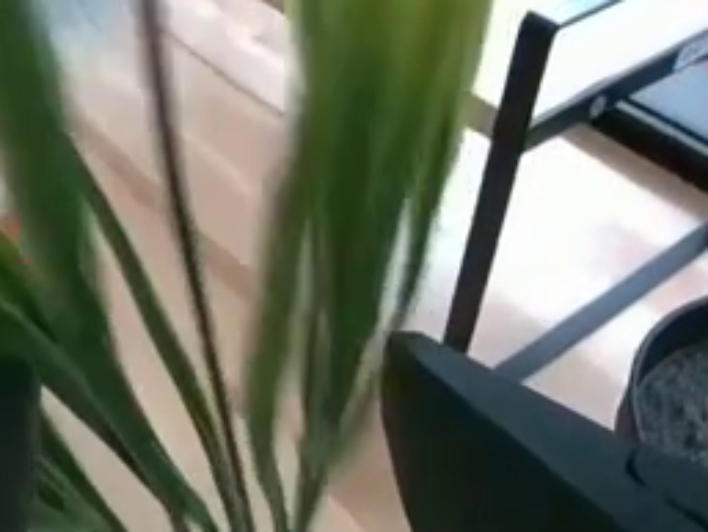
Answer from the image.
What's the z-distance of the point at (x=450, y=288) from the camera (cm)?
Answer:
44.0 cm
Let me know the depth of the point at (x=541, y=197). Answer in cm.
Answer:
50.2 cm
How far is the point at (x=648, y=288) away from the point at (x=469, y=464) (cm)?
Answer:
39.1 cm
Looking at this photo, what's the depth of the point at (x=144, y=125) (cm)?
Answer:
50.2 cm
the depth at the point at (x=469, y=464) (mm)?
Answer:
91 mm
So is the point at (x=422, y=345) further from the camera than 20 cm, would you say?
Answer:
nope
